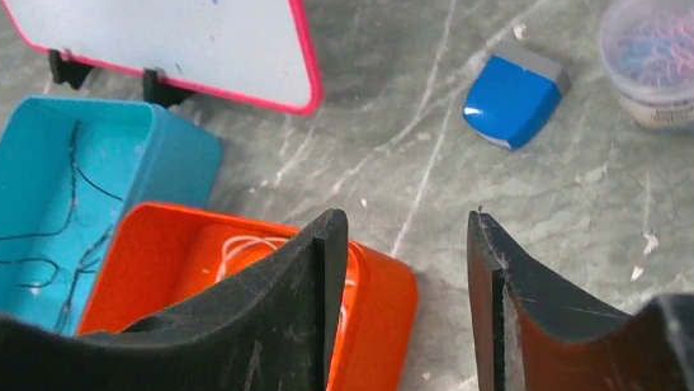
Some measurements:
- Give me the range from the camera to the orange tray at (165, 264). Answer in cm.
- 36.5cm.
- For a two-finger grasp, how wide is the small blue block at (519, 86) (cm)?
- 4.4cm.
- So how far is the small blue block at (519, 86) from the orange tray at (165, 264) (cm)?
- 25.8cm.
